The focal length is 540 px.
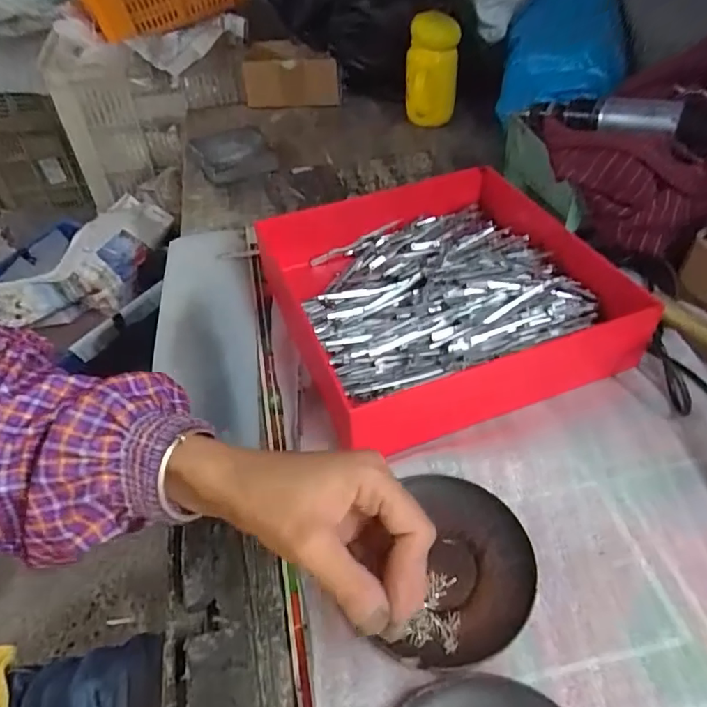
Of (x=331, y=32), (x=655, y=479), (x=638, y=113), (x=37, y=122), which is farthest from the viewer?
(x=37, y=122)

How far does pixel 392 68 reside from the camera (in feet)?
2.845

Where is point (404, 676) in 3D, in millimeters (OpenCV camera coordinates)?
(28, 176, 294)

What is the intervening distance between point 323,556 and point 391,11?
2.717 feet

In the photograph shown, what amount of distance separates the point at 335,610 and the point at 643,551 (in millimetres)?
198

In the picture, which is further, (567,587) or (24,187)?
(24,187)

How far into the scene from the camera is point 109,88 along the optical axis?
3.680 ft

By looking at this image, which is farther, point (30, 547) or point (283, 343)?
point (283, 343)

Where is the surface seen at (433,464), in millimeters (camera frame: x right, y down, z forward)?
(57, 79, 383)

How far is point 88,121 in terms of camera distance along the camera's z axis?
117.6 centimetres

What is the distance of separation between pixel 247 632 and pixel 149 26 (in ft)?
4.231

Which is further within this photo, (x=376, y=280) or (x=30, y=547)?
(x=376, y=280)

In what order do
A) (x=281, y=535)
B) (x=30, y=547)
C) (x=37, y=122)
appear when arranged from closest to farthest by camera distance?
(x=281, y=535), (x=30, y=547), (x=37, y=122)

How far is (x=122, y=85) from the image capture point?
1119 millimetres

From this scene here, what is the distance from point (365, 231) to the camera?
571 mm

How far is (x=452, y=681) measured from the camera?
11.24 inches

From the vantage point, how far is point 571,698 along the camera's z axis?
291mm

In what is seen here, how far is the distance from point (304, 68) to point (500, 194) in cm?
49.6

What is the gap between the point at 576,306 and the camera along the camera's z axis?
46.8 centimetres

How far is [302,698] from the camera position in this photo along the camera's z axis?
0.299 metres

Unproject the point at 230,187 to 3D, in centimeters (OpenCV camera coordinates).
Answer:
(-16.3, -22.0, 71.6)

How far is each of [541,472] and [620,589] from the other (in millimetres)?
84

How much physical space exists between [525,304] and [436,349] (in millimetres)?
87
